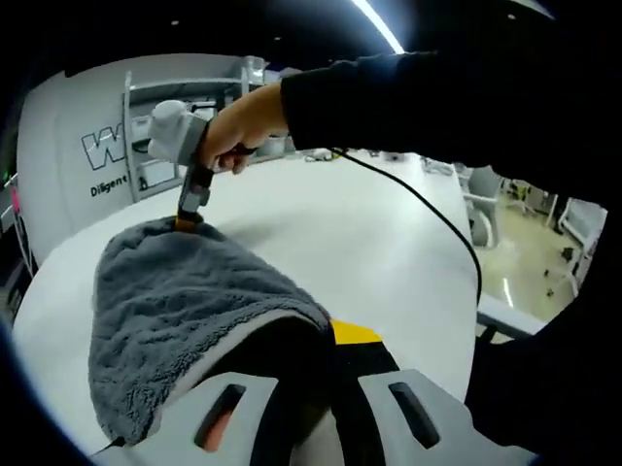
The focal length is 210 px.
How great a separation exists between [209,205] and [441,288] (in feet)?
1.655

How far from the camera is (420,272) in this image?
0.180 m

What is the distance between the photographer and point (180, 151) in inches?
7.54

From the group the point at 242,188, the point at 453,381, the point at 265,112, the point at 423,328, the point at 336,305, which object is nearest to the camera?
the point at 453,381

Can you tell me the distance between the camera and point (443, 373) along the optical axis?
3.33 inches

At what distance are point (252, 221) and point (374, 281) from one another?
23.3cm

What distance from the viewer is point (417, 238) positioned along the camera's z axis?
240 mm

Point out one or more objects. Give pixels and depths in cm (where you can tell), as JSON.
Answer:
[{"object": "gray towel", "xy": [186, 301]}, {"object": "white table", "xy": [370, 233], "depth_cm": 26.3}]

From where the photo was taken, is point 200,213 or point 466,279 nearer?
point 466,279

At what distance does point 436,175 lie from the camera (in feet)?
2.110

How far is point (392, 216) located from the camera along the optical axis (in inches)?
12.17

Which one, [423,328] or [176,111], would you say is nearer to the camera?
[423,328]

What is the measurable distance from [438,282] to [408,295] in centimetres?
3.7

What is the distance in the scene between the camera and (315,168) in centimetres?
84.7

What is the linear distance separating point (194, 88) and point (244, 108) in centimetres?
271.3

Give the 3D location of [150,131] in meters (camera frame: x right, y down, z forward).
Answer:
(-0.188, -0.116, 0.158)

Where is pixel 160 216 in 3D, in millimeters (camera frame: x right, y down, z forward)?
(-404, -41, 432)

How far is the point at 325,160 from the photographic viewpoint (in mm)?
1094
